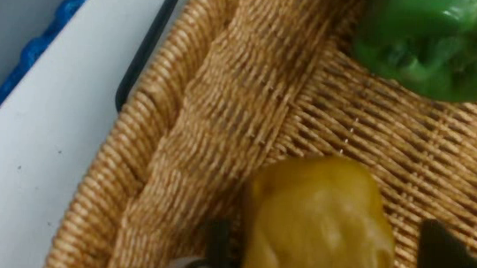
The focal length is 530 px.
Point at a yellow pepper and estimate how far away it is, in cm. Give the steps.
Pixel: (320, 241)
Edges: (246, 239), (393, 239)
Span in pixels = 393 - 246 = 147 px
Actual span: about 5.0 cm
Distance from the camera = focal length * actual span / span in pixels = 530 * 5.0 / 147 = 18.0 cm
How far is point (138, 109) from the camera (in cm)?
16.7
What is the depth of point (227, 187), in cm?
22.3
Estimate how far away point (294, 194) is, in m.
0.182
